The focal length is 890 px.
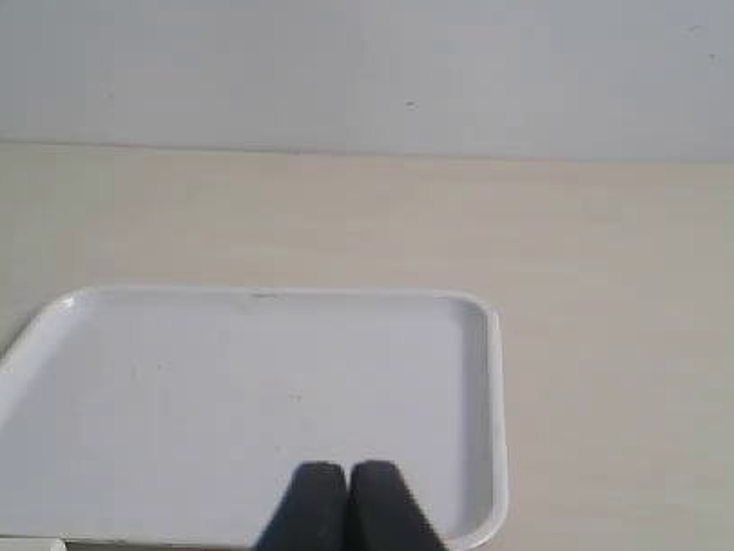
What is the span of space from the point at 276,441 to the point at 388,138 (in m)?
0.34

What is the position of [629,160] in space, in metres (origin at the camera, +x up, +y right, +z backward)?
(0.086, 0.195, -0.672)

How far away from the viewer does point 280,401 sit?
443 millimetres

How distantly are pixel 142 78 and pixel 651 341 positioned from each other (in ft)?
1.45

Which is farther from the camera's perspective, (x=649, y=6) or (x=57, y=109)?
(x=57, y=109)

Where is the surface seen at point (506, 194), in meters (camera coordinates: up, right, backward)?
(0.057, 0.099, -0.638)

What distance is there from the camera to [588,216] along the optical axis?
0.60m

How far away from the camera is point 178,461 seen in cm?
40.9

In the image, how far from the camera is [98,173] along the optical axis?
70.3cm

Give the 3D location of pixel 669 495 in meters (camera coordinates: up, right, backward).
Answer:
(-0.093, 0.127, -0.382)

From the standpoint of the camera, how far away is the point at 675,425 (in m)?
0.42

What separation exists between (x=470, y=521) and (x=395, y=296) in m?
0.17

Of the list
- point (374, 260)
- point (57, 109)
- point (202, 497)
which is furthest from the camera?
point (57, 109)

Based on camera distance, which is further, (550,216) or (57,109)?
(57,109)

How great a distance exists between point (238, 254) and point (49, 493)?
221 millimetres

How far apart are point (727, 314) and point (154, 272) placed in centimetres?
33.9

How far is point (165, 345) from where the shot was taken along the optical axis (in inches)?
19.26

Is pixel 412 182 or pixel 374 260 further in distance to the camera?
pixel 412 182

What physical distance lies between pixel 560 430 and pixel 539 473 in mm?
32

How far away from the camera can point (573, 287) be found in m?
0.53

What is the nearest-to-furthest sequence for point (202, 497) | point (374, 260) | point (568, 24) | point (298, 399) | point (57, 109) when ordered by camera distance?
point (202, 497)
point (298, 399)
point (374, 260)
point (568, 24)
point (57, 109)

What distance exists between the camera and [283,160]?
0.71 metres

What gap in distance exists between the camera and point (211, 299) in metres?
0.53
